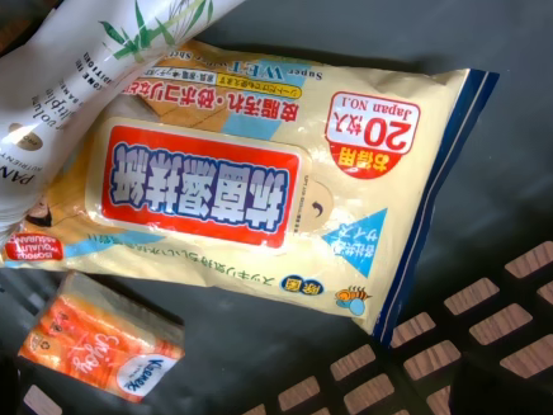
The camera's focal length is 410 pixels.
Moving from the white leaf-printed pouch to the yellow wipes pack at column 264, row 191, does the horizontal pixel coordinate increase?
Yes.

If the white leaf-printed pouch were pushed sideways toward the image's nearest edge, would it go left or right?
Left.

If you rotated this photo by 180 degrees, would the yellow wipes pack at column 264, row 191 be the lower of the two, compared with the white leaf-printed pouch?
No.

Reading this photo left to right like a line of text, which comes first, the yellow wipes pack at column 264, row 191 or the small orange tissue pack at column 102, row 345?
The small orange tissue pack.

Should the photographer's focus distance for the small orange tissue pack at column 102, row 345 be set nearer or farther compared with that for the white leaf-printed pouch?
Farther.

